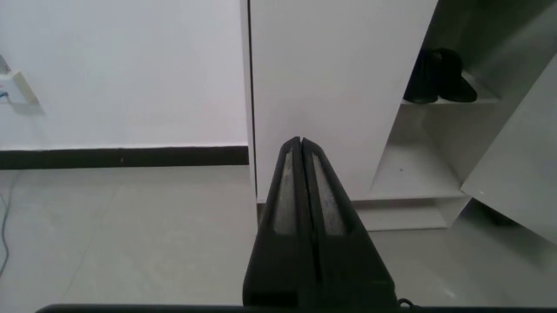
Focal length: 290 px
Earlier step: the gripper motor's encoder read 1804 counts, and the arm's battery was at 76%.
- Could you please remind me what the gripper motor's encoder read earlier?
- The gripper motor's encoder read 1804 counts.
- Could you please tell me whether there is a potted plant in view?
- No, there isn't.
- If I'm looking through this camera, how far away is the spot located at (444, 76)? I need it in m. Reply in plain English.
- Relative to the camera, the spot located at (444, 76) sits at a depth of 0.599 m.
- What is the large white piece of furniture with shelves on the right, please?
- A cabinet.
- Which is closer to where the photo was taken from, the point at (150, 16) or the point at (18, 136)? Reply in plain English.
- Depth-wise, of the point at (150, 16) and the point at (18, 136), the nearer is the point at (150, 16).
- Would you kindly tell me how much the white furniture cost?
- Sorry, I can't tell from the photo.
